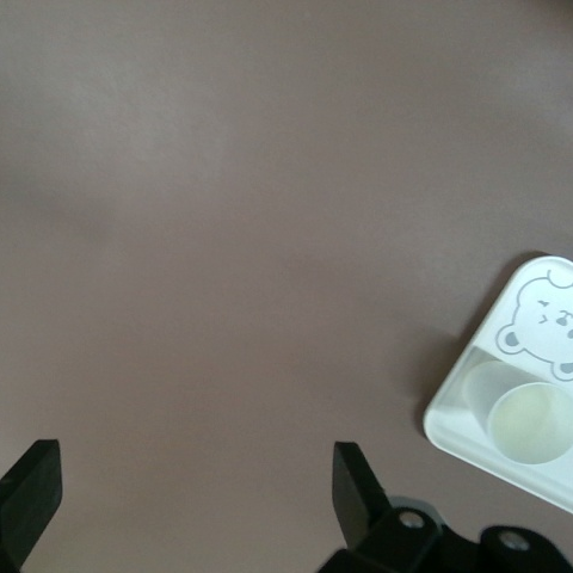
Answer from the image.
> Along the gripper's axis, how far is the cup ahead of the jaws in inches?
8.8in
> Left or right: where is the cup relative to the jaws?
right
